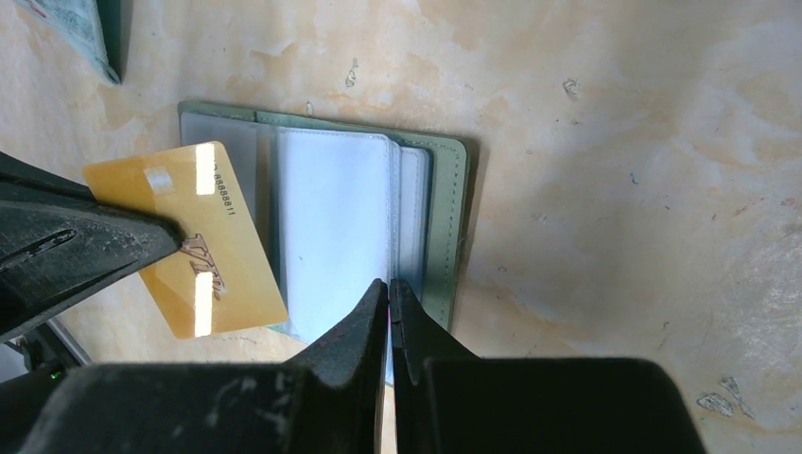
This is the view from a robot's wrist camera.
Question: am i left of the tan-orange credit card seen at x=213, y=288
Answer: nope

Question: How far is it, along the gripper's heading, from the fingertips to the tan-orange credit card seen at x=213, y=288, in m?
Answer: 0.013 meters

